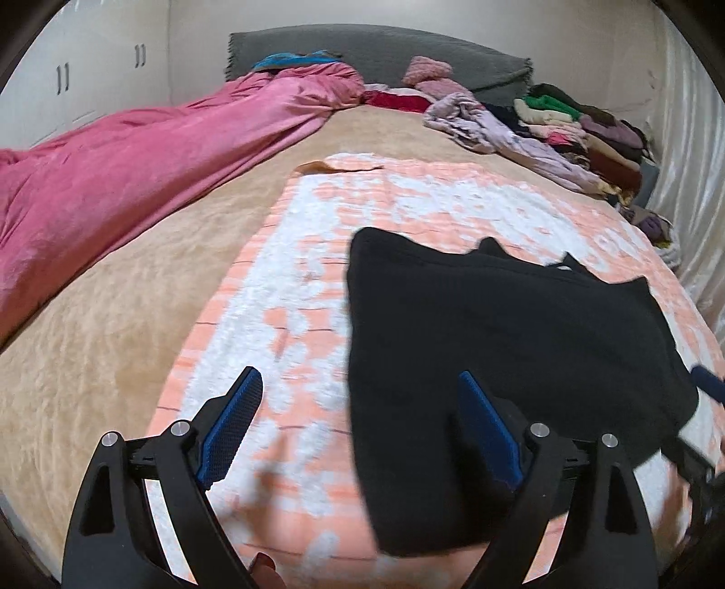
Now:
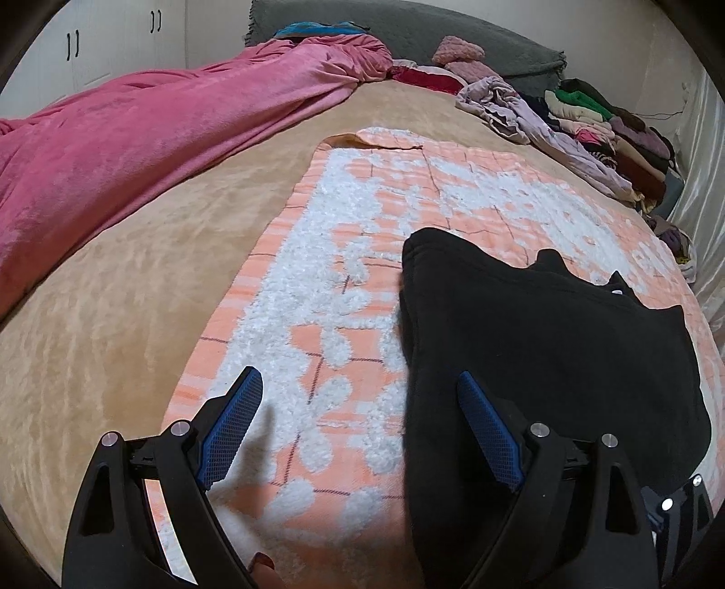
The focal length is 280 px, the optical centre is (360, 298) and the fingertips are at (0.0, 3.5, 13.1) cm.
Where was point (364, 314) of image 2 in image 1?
[320, 298]
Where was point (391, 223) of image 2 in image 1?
[347, 231]
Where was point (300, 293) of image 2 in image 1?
[271, 286]
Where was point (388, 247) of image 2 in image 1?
[343, 249]
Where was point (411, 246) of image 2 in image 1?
[353, 243]
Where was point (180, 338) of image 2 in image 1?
[179, 325]
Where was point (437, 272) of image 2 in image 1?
[371, 259]
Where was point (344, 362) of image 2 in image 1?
[303, 332]
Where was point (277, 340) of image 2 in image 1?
[254, 320]
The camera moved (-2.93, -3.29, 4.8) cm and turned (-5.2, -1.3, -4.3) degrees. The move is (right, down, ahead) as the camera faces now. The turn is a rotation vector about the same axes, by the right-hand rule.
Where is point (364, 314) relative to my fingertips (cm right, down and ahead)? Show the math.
Match in image 1: (320, 298)
Lens distortion: small
Without the rotation = (320, 298) rotated by (5.2, 1.3, 4.3) degrees = (327, 270)
Disparity in y = 270 - 314 = -44 px
Pixels from centre = 270 - 298 = -28 px
Depth = (focal length × move down - pixels from centre × move ahead) / disparity = (280 × (-3.29) - (-28) × 4.8) / (-44) = (-921.2 - (-134.4)) / (-44) = -786.8 / (-44) = 17.9 cm
Right of the camera = (x - centre x) × depth / focal length = (364 - 360) × 17.9 / 280 = 0.3 cm
Down from the camera = (y - centre y) × depth / focal length = (314 - 298) × 17.9 / 280 = 1.0 cm
Offset = (right, down, depth) - fingertips = (0.3, 1.0, 17.9) - (0.0, 3.5, 13.1) = (0.3, -2.5, 4.8) cm
Between the fingers? no
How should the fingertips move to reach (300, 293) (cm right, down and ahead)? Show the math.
Match in image 1: (271, 286)
Lens distortion: small
Without the rotation = (271, 286) rotated by (5.2, 1.3, 4.3) degrees = (279, 254)
Disparity in y = 254 - 293 = -39 px
Pixels from centre = 254 - 298 = -44 px
Depth = (focal length × move down - pixels from centre × move ahead) / disparity = (280 × (-3.29) - (-44) × 4.8) / (-39) = (-921.2 - (-211.2)) / (-39) = -710 / (-39) = 18.2 cm
Right of the camera = (x - centre x) × depth / focal length = (300 - 360) × 18.2 / 280 = -3.9 cm
Down from the camera = (y - centre y) × depth / focal length = (293 - 298) × 18.2 / 280 = -0.3 cm
Offset = (right, down, depth) - fingertips = (-3.9, -0.3, 18.2) - (0.0, 3.5, 13.1) = (-3.9, -3.8, 5.1) cm
Between the fingers? no
